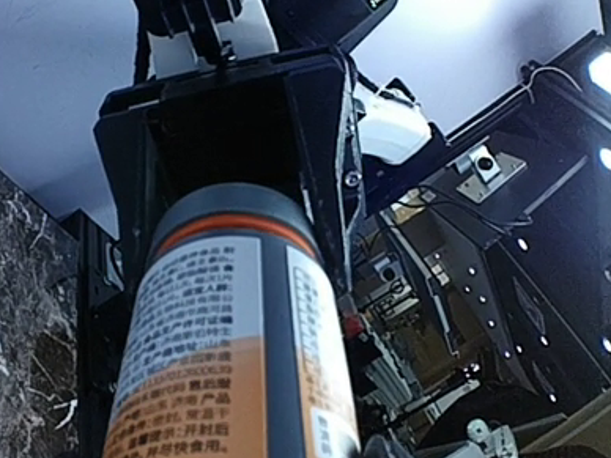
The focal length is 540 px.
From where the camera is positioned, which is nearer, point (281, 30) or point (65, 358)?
point (281, 30)

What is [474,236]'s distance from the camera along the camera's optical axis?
0.806m

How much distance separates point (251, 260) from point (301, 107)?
7.7 centimetres

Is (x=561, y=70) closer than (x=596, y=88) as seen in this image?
No

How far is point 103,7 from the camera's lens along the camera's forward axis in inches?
23.03

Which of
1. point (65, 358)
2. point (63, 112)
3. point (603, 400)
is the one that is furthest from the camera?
point (603, 400)

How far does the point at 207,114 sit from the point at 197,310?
4.24 inches

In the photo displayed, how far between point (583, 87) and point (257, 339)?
0.824 m

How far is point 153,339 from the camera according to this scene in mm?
105

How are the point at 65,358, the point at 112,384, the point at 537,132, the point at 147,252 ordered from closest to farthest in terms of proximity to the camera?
the point at 147,252
the point at 65,358
the point at 112,384
the point at 537,132

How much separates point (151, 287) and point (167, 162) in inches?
3.68

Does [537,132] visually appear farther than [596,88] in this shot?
Yes

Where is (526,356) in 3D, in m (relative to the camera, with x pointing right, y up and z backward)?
(2.731, -1.562, -6.164)

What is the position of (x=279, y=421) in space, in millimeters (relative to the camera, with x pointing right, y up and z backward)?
(-4, -32, -87)

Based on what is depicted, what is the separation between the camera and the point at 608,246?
4.071 meters

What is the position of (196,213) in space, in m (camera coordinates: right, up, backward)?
(-0.029, 0.004, -0.140)

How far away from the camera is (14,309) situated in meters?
0.485

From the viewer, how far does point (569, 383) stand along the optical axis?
5.247 m

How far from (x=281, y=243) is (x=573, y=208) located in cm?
481.0

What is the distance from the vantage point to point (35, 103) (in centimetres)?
62.9

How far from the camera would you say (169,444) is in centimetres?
8.2

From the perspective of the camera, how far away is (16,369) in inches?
17.35
